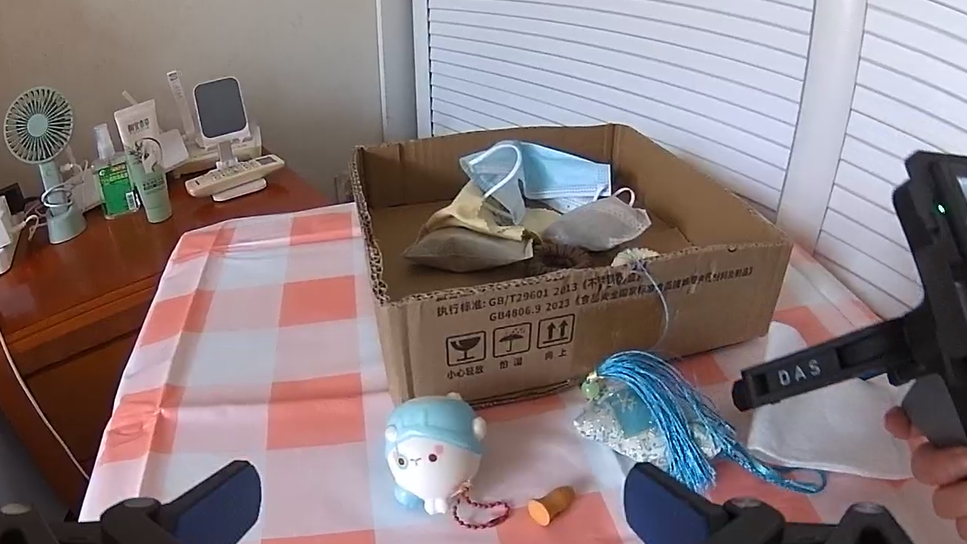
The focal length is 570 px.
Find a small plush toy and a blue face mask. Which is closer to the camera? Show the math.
Small plush toy: at (433, 438), depth ≈ 24.7 cm
Blue face mask: at (514, 172), depth ≈ 44.6 cm
Compare the depths: 24.7 < 44.6
Answer: small plush toy
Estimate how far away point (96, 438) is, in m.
0.593
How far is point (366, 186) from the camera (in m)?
0.475
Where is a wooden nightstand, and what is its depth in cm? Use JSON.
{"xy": [73, 303], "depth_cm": 52.2}
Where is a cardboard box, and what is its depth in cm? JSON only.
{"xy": [501, 334], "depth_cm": 28.5}
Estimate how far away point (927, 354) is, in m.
0.170
